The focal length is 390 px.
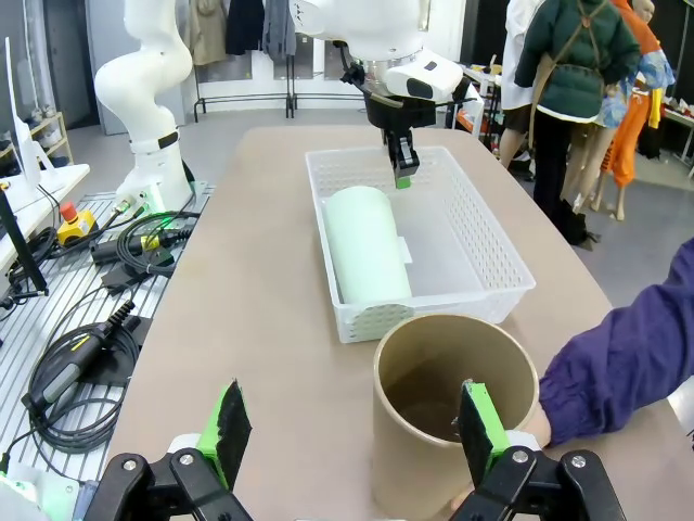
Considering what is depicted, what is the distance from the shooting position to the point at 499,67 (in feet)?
8.559

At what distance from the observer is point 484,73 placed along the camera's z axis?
8.792 ft

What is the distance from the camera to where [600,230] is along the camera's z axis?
2.215 meters

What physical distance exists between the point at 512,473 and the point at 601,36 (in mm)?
1972

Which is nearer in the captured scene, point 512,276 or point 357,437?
point 357,437

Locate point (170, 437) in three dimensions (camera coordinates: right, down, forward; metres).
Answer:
(-0.162, 0.149, 0.307)

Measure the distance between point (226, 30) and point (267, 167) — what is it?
3339 mm

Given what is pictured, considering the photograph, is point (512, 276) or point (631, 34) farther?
point (631, 34)

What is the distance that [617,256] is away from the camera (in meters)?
2.001

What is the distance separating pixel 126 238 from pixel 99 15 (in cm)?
366.3

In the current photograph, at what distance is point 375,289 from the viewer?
1.223ft

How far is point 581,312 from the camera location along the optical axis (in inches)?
17.49

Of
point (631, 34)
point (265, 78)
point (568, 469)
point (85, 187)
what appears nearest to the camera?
point (568, 469)

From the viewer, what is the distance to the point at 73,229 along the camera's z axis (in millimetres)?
720

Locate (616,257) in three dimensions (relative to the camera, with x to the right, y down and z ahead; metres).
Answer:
(1.588, -0.084, 1.989)

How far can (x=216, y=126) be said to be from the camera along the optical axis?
3.418 metres

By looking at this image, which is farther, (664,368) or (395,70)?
(395,70)

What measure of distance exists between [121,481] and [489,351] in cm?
20.3

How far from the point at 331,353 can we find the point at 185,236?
53.0cm

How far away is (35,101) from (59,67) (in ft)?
5.707

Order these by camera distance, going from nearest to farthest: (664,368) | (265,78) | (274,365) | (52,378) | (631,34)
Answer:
(664,368) < (274,365) < (52,378) < (631,34) < (265,78)

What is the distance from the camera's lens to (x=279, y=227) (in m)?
0.570

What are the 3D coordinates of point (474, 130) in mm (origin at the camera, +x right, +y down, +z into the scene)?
(917, -1051, 2715)
